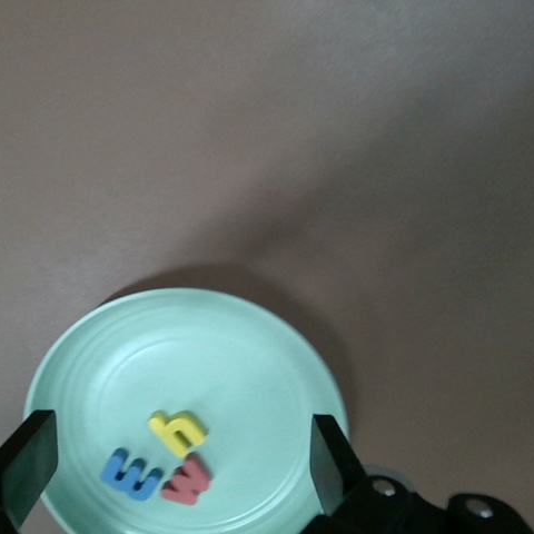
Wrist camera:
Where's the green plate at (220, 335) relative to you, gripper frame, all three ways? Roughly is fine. Approximately 2 cm right, 1 cm up and 11 cm forward.
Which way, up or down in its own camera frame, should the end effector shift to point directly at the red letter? Down.
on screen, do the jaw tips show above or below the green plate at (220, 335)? In the picture, the jaw tips are below the green plate at (220, 335).
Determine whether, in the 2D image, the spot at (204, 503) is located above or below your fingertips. The spot at (204, 503) appears below the fingertips in the 2D image.
